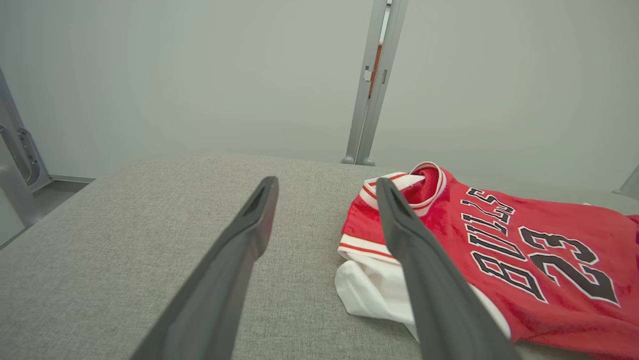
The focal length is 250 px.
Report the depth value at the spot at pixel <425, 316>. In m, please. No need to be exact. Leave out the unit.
0.06
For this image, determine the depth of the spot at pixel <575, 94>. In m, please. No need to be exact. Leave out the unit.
0.66
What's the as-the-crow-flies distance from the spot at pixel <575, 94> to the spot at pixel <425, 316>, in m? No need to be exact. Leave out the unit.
0.97
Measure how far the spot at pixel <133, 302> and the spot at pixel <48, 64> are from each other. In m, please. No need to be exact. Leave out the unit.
0.81
